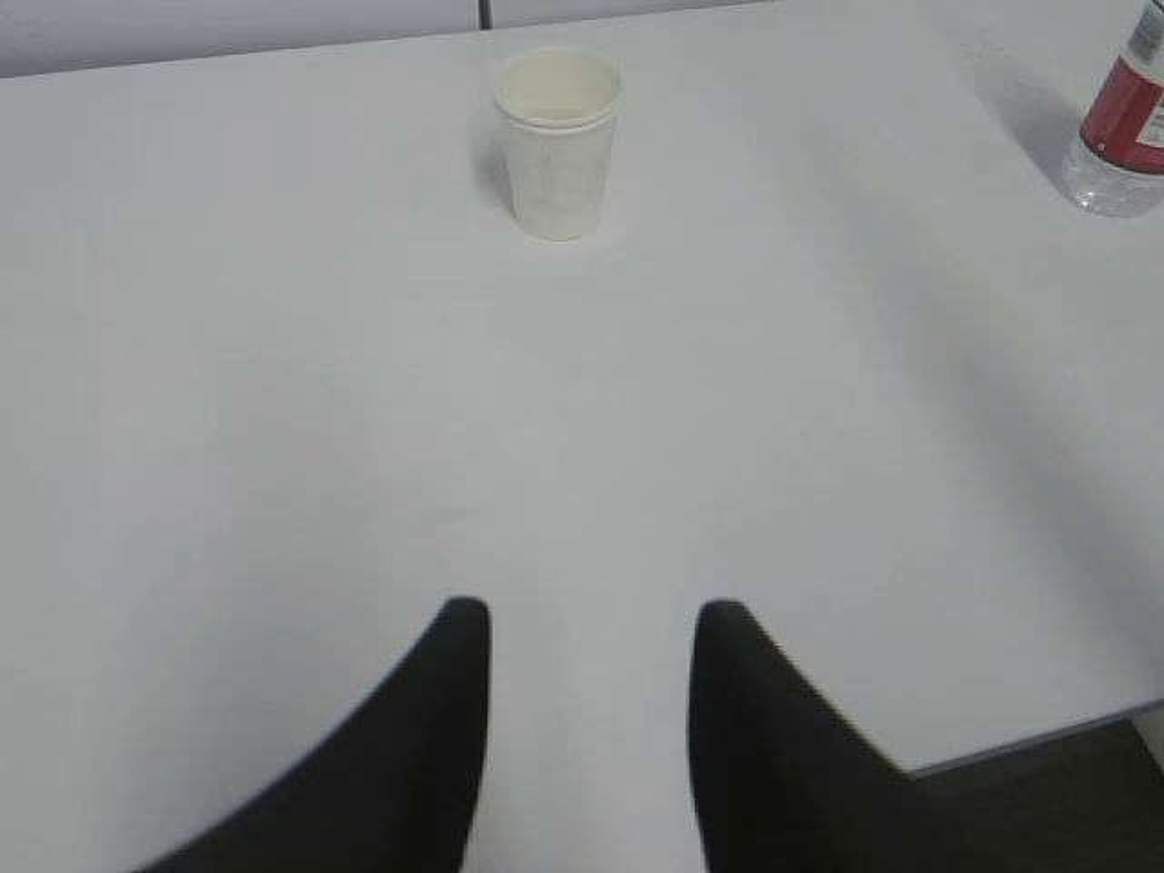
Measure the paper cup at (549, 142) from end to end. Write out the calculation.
Actual span ~ 10.3 cm
Edges: (535, 235), (565, 47)
Span in the image = sqrt((565 - 535)**2 + (235 - 47)**2) = 190 px
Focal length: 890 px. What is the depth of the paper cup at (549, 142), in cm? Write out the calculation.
Distance = focal length * actual span / span in the image = 890 * 10.3 / 190 = 48.2 cm
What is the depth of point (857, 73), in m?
0.639
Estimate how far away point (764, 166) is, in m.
0.569
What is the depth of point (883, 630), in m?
0.368
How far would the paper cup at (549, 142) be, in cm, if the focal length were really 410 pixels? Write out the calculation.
Distance = focal length * actual span / span in the image = 410 * 10.3 / 190 = 22.2 cm
